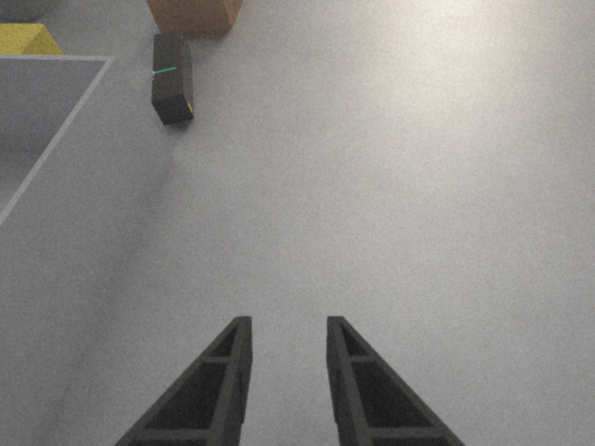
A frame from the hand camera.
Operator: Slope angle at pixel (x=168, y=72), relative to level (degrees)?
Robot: 0
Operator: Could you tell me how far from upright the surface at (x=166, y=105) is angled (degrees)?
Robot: 0
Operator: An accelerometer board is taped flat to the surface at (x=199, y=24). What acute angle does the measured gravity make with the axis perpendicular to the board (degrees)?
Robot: 90
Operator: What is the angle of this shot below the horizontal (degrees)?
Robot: 56
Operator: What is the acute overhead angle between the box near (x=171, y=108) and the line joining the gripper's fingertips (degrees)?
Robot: 81
